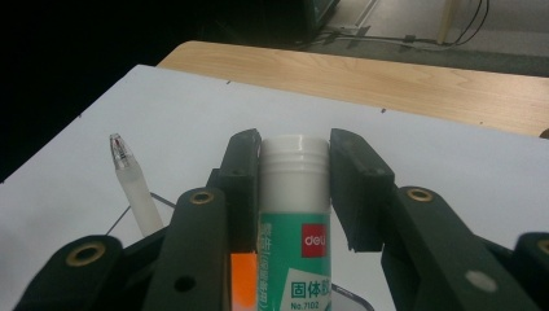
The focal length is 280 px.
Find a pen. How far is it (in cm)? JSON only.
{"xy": [128, 171], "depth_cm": 13.6}
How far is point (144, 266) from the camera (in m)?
0.065
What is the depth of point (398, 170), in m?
0.235
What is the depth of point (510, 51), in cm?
120.9
